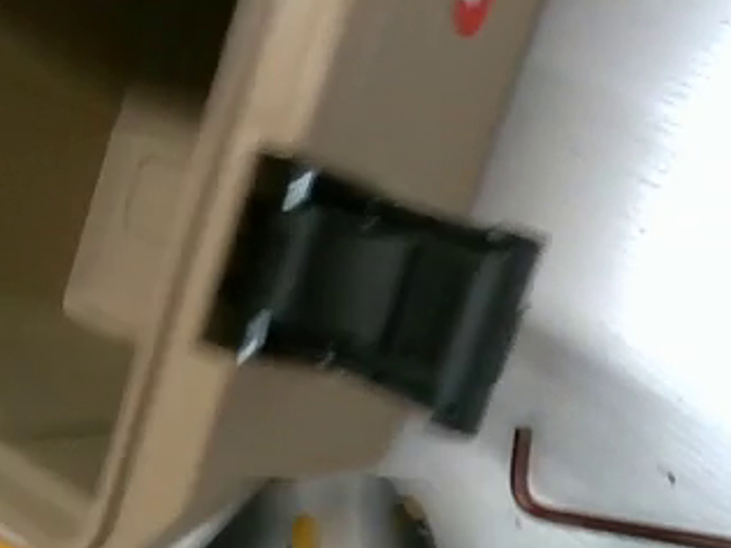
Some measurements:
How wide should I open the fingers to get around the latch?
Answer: About 44 mm.
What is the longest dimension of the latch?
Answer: 68 mm or so.
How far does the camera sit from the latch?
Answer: It's roughly 220 mm from the lens.
